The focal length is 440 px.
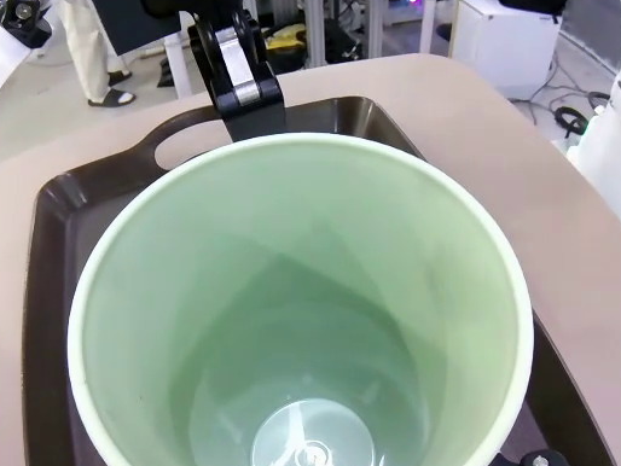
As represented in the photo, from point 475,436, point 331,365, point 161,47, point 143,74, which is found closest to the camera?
point 475,436

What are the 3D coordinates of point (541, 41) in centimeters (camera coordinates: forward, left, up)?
(172.6, -108.9, 90.9)

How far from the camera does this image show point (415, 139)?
0.37 metres

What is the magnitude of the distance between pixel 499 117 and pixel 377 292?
33.1cm

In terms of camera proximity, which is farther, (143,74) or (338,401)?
(143,74)

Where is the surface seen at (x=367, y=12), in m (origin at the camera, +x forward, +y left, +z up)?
(1.697, -0.251, 0.940)

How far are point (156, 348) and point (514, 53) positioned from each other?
211.3 cm

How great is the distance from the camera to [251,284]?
141 millimetres

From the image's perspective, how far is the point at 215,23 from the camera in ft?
0.60

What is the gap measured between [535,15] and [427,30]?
555 millimetres

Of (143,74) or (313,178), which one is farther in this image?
(143,74)

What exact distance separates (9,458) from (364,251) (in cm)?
24.3

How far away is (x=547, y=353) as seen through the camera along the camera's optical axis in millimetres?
208

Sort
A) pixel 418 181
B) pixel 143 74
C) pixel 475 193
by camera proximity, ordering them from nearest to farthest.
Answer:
pixel 418 181
pixel 475 193
pixel 143 74

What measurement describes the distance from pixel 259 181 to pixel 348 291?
0.160 feet

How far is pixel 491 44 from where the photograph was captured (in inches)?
67.30

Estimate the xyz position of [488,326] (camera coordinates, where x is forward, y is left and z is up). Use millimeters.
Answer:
(99, -44, -22)

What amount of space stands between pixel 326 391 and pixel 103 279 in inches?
4.21

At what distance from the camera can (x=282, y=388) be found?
0.17 m

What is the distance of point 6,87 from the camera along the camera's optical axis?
99.53 inches

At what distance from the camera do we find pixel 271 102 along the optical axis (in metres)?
0.18

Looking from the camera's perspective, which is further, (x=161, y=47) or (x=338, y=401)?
(x=161, y=47)

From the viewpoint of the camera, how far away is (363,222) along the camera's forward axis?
0.417ft
